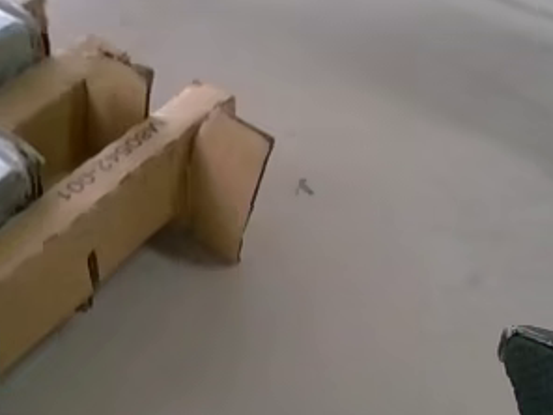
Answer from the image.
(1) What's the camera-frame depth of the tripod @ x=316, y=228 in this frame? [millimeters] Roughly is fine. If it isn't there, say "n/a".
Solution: n/a
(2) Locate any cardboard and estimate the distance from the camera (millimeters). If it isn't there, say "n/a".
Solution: x=47, y=251, 184 millimetres
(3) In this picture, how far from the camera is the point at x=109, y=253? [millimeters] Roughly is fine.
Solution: 207 millimetres
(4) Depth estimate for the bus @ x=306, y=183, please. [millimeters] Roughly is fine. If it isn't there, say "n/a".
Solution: n/a
